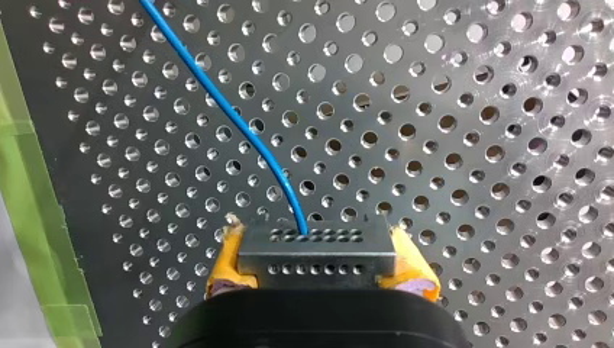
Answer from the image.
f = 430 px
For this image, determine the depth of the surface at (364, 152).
235mm

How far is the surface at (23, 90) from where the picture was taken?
264mm

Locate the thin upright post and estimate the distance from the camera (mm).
I don't see the thin upright post anywhere in the frame.

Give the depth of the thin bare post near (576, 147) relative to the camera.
I can't find the thin bare post in this picture.

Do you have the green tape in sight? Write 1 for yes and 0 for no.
1

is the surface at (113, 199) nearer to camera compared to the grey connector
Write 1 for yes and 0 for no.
0

